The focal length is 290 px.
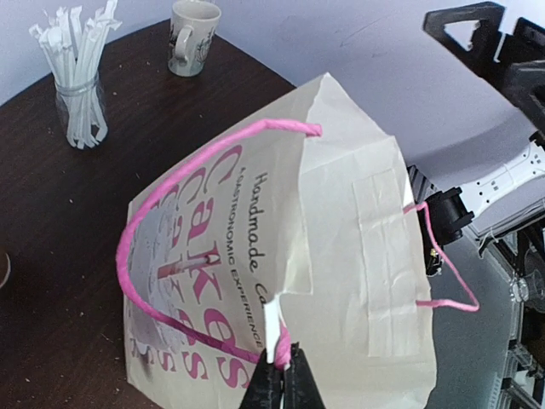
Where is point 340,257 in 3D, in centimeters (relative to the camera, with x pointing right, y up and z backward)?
(4.6, -3.4, -21.4)

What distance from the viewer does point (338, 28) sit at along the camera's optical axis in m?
0.529

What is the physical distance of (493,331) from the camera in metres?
0.536

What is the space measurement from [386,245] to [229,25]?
717 mm

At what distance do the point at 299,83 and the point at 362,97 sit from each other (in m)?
0.166

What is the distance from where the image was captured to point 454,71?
1.526 ft

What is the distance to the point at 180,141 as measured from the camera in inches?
17.43

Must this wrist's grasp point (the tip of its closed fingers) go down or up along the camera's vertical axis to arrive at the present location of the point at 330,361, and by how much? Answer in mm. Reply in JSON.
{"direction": "down", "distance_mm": 60}

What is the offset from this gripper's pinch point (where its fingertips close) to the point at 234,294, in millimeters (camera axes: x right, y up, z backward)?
(-19, 20, -17)

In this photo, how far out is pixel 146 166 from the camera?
15.79 inches

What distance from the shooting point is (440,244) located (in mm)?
437

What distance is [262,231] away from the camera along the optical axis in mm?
101

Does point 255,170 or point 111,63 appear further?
point 111,63

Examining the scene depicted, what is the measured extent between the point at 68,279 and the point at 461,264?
2.481 ft

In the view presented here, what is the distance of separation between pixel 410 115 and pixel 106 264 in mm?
651

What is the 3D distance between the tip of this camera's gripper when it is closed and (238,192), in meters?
0.069

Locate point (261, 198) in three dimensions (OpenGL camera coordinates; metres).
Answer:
(-0.007, 0.005, -0.106)

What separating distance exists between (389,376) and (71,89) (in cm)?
45.0

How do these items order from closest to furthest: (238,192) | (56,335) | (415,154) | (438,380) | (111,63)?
(238,192)
(56,335)
(438,380)
(111,63)
(415,154)

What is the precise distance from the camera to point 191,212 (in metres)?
0.150

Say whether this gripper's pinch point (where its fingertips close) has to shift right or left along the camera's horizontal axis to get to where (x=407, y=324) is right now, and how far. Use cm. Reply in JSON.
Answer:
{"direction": "right", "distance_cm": 9.9}

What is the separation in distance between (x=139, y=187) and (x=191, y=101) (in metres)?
0.203

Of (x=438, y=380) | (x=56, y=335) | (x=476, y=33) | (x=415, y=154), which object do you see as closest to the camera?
(x=476, y=33)

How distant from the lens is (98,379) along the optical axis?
25.5cm

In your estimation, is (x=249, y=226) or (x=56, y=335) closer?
(x=249, y=226)

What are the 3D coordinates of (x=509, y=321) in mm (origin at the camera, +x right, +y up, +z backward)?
(632, -300, -577)

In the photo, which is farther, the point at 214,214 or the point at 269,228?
the point at 214,214
